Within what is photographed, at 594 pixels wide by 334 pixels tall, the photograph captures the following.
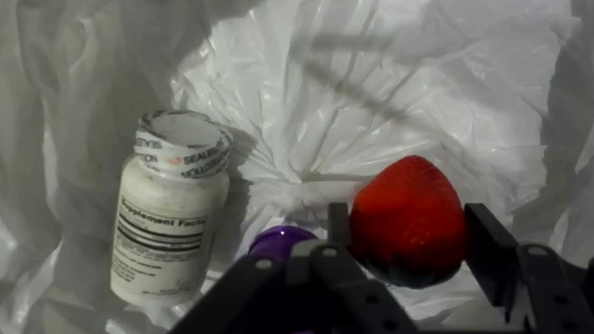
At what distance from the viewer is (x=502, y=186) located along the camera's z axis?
0.20 meters

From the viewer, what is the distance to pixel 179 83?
0.667 ft

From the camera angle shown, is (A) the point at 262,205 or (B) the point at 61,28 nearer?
(B) the point at 61,28

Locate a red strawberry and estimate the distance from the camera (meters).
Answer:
(413,206), 0.151 meters

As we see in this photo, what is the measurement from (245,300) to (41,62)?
10.5cm

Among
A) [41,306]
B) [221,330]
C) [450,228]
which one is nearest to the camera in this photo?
[221,330]

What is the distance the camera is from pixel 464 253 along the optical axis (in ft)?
0.50

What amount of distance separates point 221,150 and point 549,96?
0.468ft

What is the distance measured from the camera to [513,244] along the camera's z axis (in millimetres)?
127

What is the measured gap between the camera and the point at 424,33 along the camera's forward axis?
175mm

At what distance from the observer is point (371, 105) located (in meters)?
0.19

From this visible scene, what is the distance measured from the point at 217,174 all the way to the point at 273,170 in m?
0.03

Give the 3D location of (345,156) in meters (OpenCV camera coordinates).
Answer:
(0.023, -0.005, 0.202)

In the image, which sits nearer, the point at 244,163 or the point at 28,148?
the point at 28,148

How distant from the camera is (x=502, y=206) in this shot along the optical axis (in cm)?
19.8

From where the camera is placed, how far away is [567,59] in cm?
17.0

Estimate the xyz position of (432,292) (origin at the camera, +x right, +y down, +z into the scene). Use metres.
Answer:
(0.069, 0.064, 0.214)

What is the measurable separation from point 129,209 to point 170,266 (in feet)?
0.10

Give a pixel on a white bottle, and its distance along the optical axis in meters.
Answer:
(162, 233), 0.186 meters
